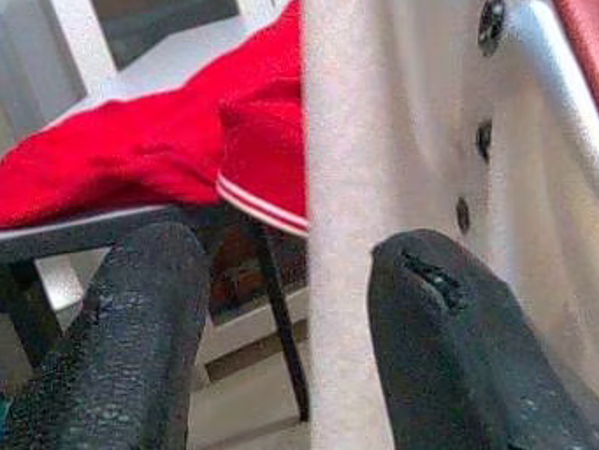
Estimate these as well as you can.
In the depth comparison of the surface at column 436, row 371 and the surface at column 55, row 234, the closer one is the surface at column 436, row 371.
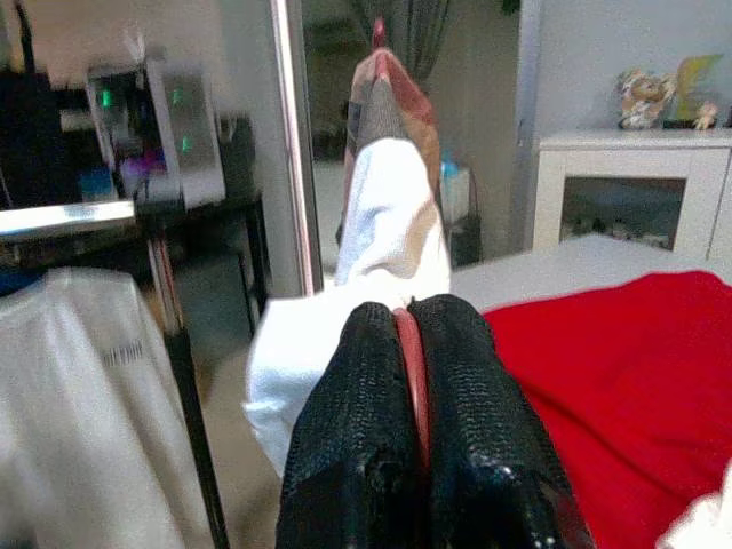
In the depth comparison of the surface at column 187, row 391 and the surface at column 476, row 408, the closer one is the surface at column 476, row 408.
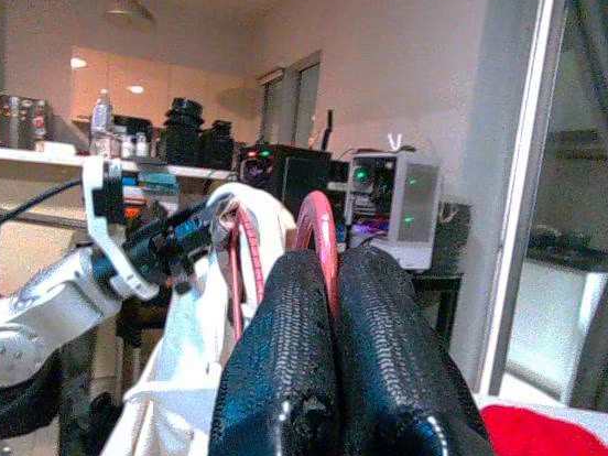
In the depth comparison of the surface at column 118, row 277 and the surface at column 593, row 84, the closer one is the surface at column 118, row 277.
